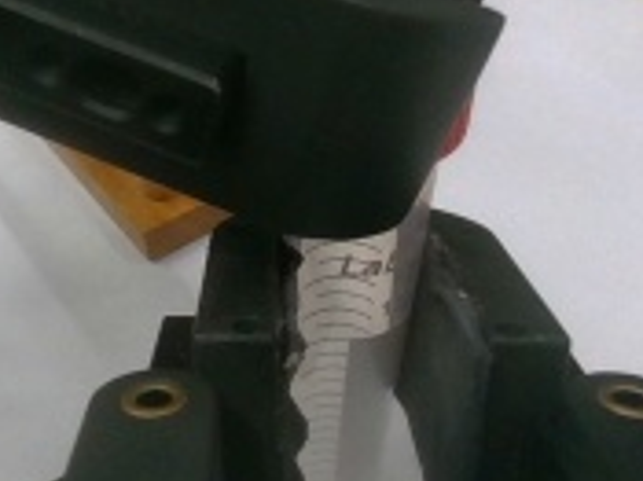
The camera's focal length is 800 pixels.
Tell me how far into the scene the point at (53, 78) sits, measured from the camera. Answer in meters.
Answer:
0.067 meters.
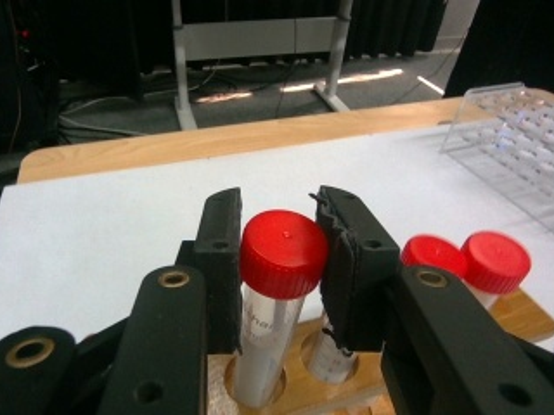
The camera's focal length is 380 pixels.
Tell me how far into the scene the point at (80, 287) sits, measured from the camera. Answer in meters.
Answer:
0.260 meters.
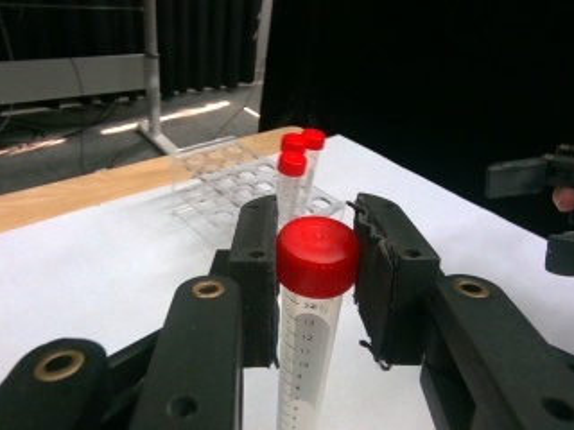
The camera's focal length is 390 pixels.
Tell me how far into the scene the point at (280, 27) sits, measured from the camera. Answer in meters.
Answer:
1.404 meters.
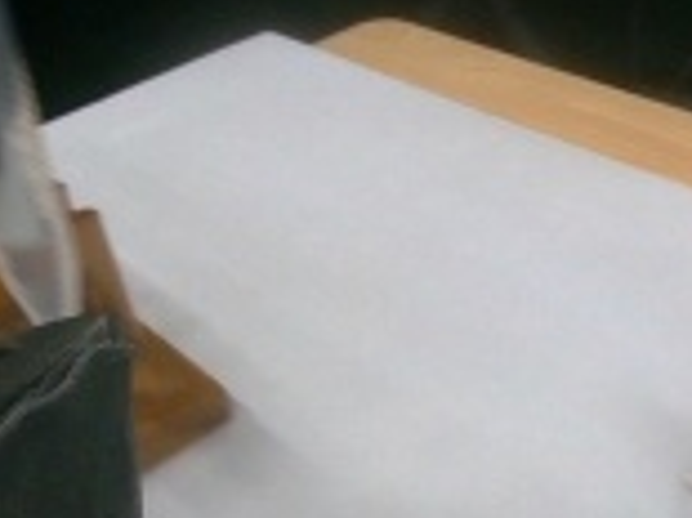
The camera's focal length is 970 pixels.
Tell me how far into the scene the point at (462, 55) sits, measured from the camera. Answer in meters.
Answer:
0.640 meters.
